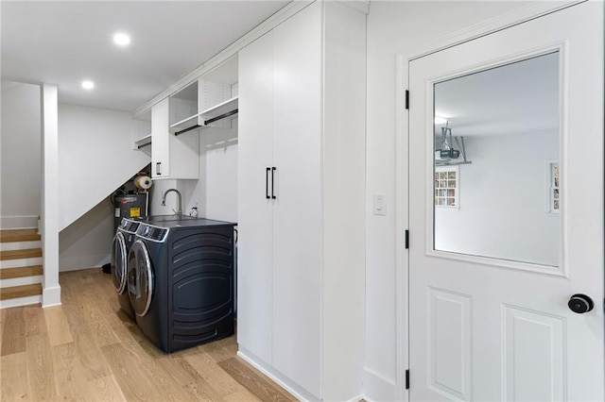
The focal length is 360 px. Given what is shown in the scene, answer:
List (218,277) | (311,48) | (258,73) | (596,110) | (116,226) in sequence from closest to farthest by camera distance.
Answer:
(596,110) → (311,48) → (258,73) → (218,277) → (116,226)

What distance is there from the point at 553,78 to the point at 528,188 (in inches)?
17.9

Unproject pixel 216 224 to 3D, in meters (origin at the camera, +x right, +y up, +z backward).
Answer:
(-0.74, -0.20, -3.06)

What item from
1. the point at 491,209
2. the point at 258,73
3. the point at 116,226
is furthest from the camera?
the point at 116,226

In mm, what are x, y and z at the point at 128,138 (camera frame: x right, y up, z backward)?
(-2549, 919, -5191)

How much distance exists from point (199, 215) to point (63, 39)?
2.05 m

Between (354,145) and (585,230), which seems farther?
(354,145)

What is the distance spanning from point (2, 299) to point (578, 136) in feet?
16.8

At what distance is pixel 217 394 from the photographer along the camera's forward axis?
2182mm

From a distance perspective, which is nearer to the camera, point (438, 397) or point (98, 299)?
point (438, 397)

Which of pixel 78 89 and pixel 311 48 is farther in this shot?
pixel 78 89

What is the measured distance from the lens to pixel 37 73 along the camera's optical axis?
3.46m

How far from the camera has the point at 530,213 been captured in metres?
1.52

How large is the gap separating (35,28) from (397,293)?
118 inches

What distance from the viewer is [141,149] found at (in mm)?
5293

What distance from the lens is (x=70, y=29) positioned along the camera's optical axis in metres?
2.50

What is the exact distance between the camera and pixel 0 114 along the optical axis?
16.1 feet

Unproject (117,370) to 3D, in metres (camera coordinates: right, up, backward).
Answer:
(-1.28, -1.17, -2.46)

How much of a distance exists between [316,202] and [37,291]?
3804mm

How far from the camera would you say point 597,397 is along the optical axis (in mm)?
1328

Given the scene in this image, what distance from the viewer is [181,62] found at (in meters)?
3.12

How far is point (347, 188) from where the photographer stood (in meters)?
2.08

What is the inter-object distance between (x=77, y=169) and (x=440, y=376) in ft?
16.5
